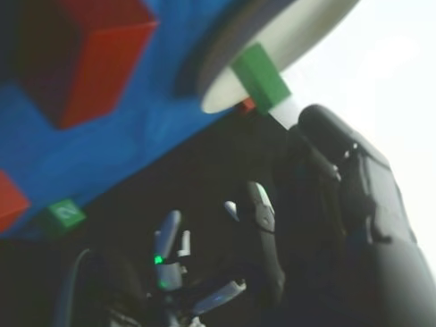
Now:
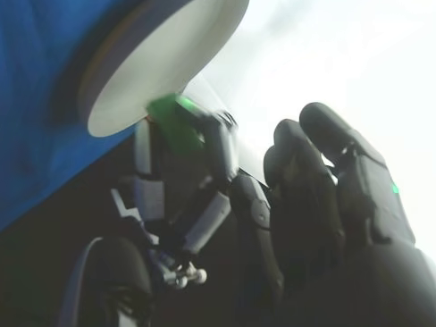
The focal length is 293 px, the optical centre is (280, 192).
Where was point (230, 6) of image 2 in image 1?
out of view
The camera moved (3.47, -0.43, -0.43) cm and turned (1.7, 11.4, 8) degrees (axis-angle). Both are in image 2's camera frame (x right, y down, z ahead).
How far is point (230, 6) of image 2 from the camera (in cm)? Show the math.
Same point in image 1: out of view, so can't triangulate
Depth ≈ 29.5 cm
